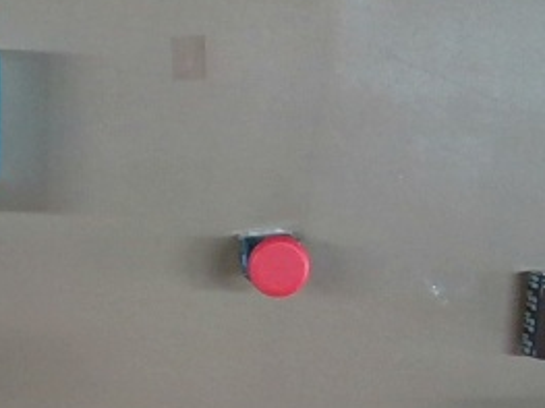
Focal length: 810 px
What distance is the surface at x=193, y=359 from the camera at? The depth is 22.8 in.
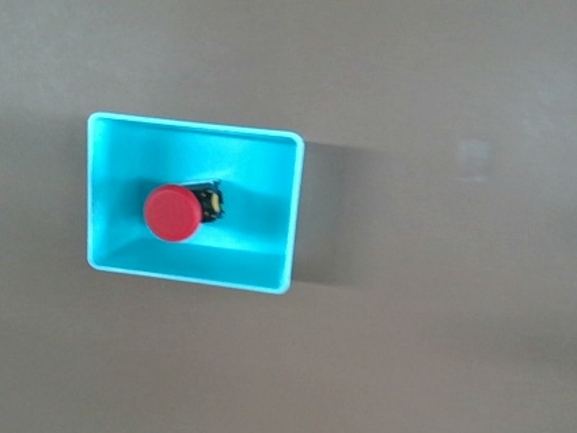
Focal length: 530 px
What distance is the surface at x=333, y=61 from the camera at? The depth is 15.6 in.
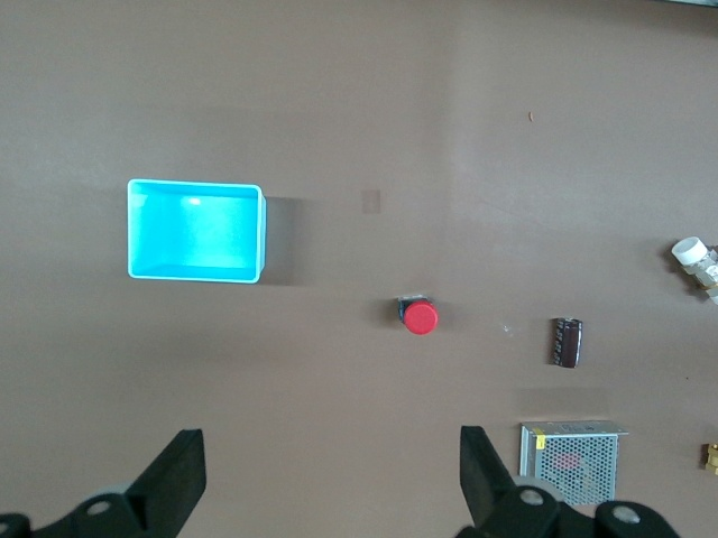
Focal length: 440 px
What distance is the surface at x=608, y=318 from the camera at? The depth is 23.0 in.
